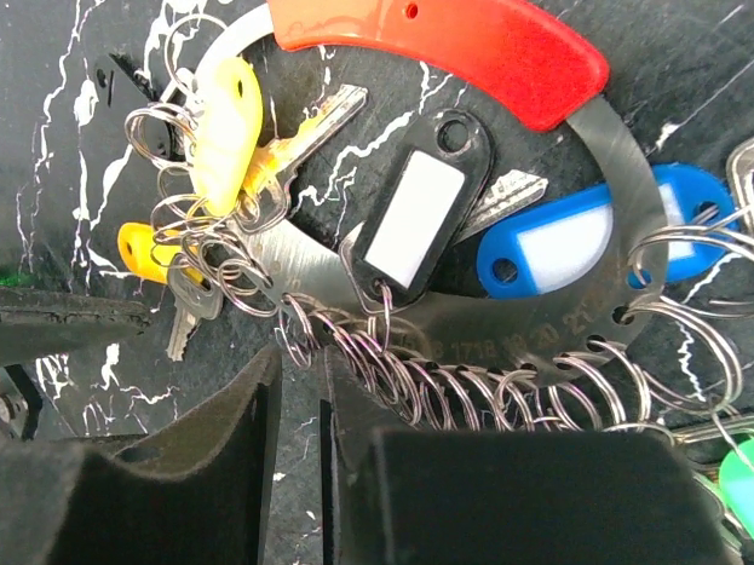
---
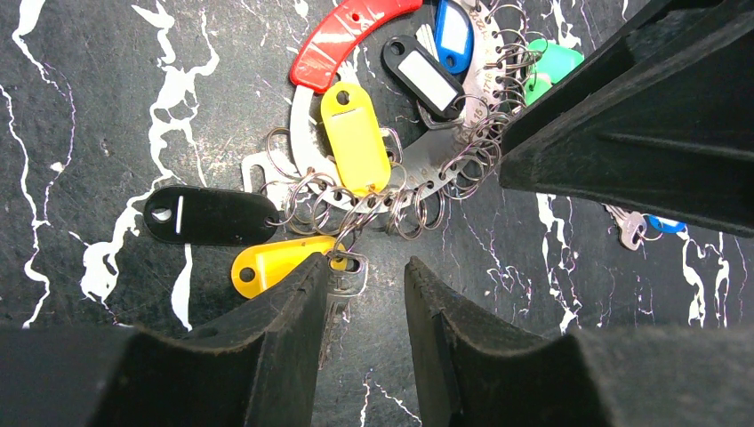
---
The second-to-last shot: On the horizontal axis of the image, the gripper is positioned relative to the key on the right.
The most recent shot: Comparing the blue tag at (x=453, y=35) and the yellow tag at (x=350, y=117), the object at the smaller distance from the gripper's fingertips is the yellow tag.
